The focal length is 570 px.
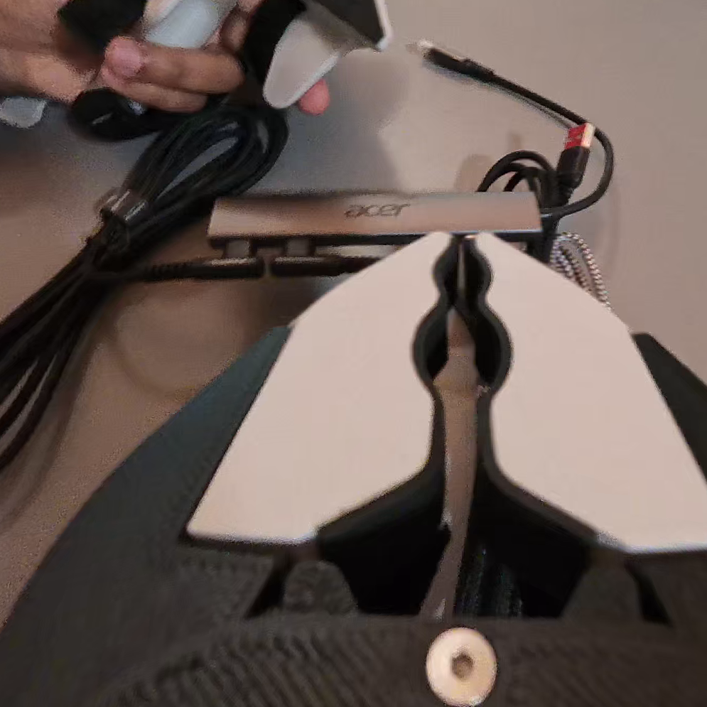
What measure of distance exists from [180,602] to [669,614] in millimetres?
50

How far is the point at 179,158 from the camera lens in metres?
0.27

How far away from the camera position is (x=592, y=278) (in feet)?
0.72

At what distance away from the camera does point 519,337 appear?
0.305 feet

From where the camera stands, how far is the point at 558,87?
0.895ft

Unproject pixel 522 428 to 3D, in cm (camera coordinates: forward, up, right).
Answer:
(7.8, -1.0, 2.4)

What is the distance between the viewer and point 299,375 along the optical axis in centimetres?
9.2

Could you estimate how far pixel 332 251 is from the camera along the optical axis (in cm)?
24.3

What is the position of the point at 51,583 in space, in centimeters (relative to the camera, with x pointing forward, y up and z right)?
(7.1, -2.3, -3.0)

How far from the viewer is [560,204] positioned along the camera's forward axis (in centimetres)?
21.2

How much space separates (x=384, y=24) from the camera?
0.19 m

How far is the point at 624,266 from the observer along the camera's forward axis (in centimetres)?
22.2

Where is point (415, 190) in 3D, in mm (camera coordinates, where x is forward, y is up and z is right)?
(257, 77, 31)
